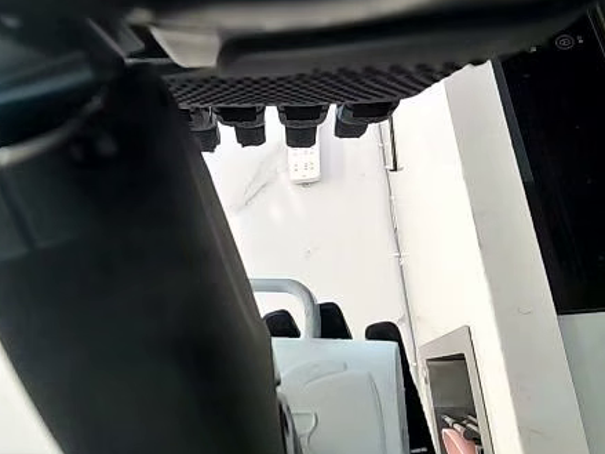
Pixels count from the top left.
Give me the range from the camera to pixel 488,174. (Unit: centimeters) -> The camera is 32.2 cm from pixel 488,174.
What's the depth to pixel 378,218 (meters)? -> It's roughly 0.907 m from the lens.
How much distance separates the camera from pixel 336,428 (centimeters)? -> It's roughly 12.2 cm from the lens.
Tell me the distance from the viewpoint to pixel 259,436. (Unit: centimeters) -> Looks like 7.3 cm.
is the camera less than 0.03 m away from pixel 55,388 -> No
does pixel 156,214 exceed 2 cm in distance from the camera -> Yes
